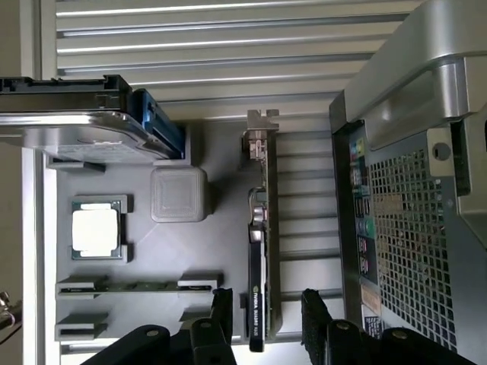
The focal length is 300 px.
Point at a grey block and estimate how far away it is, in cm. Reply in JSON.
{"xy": [179, 194], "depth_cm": 15.5}
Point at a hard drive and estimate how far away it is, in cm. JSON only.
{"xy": [72, 125], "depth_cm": 15.5}
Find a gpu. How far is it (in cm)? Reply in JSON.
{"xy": [259, 251], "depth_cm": 21.6}
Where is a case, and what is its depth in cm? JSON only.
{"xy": [411, 205], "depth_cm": 18.6}
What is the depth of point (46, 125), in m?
0.154
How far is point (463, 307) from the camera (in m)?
0.143
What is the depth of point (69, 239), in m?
0.291
